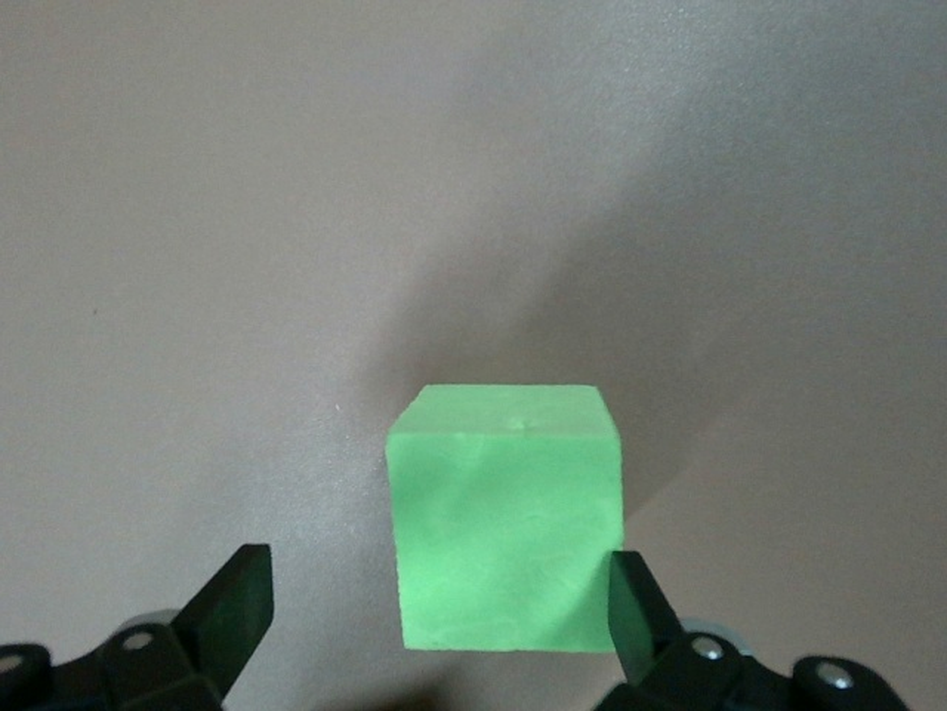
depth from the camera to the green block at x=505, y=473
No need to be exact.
about 15 centimeters
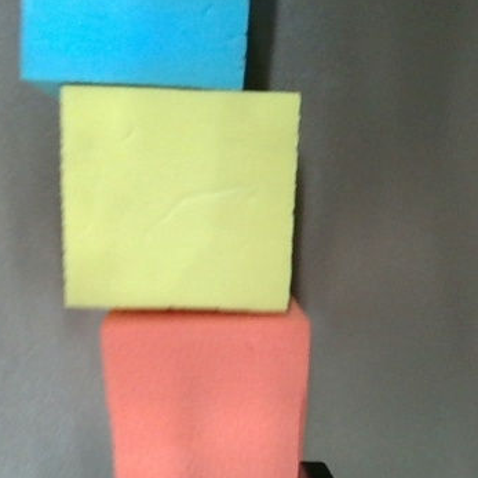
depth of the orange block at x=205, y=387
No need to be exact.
about 16 centimeters
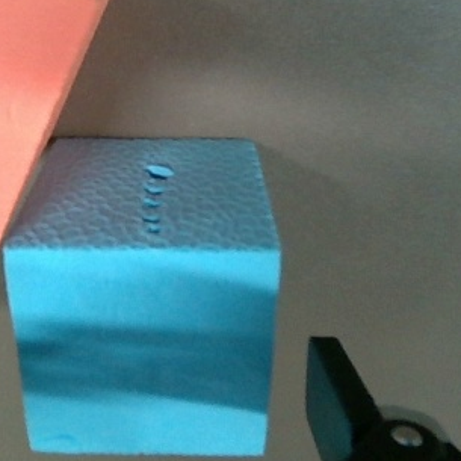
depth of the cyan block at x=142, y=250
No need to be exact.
about 12 centimeters
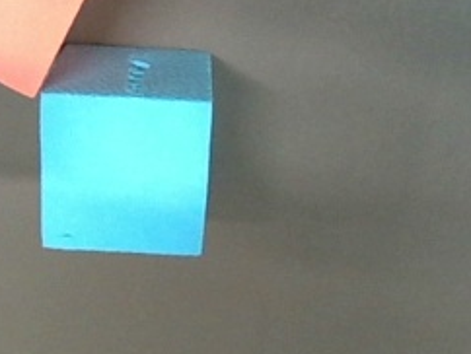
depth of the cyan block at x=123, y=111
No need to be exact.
about 26 centimeters
